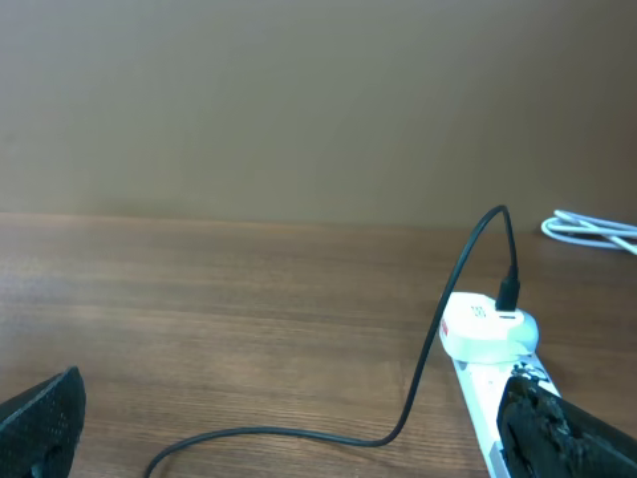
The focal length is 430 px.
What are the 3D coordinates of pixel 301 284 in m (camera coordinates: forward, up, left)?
(0.490, -0.052, 0.020)

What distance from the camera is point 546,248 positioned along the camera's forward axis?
60.0 centimetres

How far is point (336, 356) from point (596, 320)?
277mm

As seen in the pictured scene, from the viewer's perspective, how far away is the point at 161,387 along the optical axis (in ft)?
1.112

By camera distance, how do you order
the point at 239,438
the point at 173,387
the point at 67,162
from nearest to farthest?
the point at 239,438 < the point at 173,387 < the point at 67,162

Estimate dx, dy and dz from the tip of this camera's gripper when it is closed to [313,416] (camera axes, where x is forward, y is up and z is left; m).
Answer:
(0.227, -0.098, -0.002)

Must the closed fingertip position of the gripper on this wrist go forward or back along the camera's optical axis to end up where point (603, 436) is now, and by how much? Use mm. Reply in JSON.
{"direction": "back", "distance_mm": 25}

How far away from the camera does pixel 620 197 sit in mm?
629

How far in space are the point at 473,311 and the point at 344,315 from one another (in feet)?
0.439

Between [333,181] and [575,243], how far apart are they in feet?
1.142

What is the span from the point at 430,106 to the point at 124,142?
427mm

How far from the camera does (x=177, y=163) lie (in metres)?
0.612

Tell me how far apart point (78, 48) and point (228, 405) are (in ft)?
1.640

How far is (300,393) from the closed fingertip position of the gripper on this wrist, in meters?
0.262

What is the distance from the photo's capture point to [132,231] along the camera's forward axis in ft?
1.956

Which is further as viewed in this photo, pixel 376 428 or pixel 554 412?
pixel 376 428

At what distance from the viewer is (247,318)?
0.428 m

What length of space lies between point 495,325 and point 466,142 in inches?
13.00

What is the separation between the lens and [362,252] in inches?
22.42

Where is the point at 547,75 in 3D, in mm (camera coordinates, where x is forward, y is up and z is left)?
(557, 207, -288)

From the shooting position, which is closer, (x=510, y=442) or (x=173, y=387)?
(x=510, y=442)

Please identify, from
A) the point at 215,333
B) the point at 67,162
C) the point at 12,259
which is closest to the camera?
the point at 215,333

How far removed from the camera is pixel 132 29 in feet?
1.747

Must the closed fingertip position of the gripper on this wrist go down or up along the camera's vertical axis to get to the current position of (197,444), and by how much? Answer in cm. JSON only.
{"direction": "down", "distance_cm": 10.8}

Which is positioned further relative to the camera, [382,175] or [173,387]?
[382,175]

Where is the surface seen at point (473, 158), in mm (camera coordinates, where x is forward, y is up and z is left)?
(606, 111, -212)

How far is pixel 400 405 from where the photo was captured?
0.336 meters
